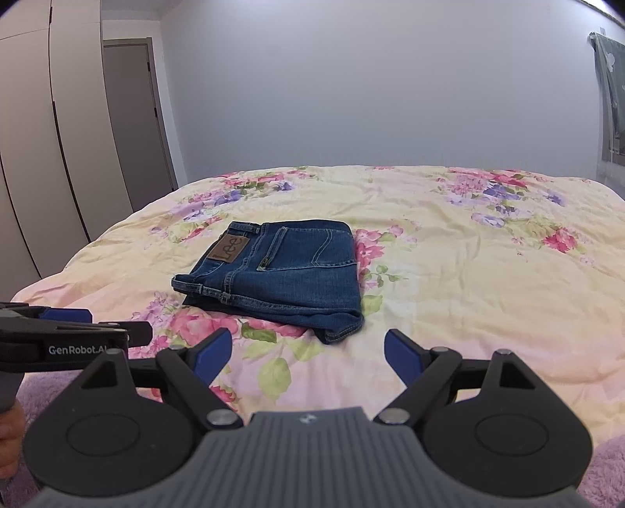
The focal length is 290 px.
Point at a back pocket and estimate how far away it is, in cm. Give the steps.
Position in the image: (293, 247)
Endpoints: (268, 249), (354, 244)
Apparent size = sqrt((354 - 268)**2 + (249 - 244)**2) = 86 px
Real size ~ 13.7 cm
Distance = focal length * real size / apparent size = 290 * 13.7 / 86 = 46.2 cm
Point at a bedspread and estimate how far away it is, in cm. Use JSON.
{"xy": [474, 262], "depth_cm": 41.7}
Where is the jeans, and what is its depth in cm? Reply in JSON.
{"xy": [283, 272], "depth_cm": 39.5}
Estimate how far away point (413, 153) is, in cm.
190.7
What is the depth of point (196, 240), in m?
0.61
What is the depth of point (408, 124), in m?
1.82
